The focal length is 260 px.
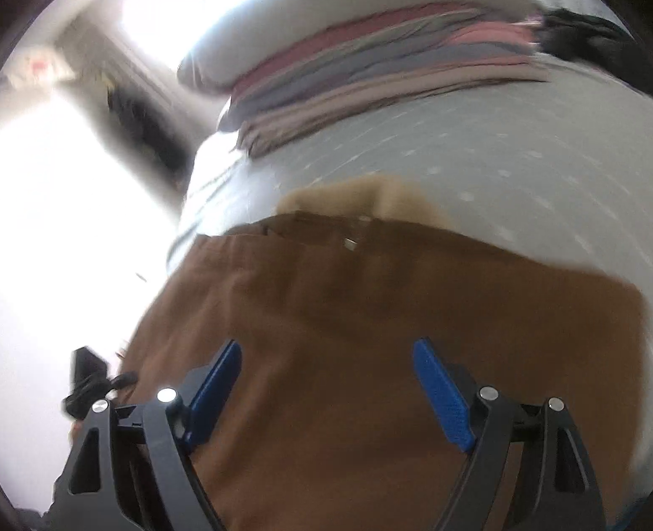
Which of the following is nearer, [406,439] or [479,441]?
[479,441]

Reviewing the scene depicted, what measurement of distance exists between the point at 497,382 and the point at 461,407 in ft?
0.40

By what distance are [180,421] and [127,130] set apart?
2.24m

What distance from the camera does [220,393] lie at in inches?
3.39

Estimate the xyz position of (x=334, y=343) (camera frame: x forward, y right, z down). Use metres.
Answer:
(0.220, 0.007, 0.068)

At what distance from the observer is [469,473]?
40 millimetres

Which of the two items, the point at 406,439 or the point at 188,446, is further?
the point at 406,439

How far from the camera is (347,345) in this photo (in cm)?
21.6

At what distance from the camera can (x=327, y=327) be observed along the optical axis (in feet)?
0.76

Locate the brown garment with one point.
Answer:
(368, 309)

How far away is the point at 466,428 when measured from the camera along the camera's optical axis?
5.9 centimetres

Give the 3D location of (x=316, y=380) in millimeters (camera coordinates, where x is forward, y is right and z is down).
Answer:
(207, -9, 98)

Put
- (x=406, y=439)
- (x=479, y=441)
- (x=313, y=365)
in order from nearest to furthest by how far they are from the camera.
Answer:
(x=479, y=441)
(x=406, y=439)
(x=313, y=365)

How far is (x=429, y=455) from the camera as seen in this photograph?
135mm

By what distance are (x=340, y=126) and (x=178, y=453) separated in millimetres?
622

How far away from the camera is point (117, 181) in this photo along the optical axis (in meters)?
1.25

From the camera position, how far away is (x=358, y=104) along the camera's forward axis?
488 mm
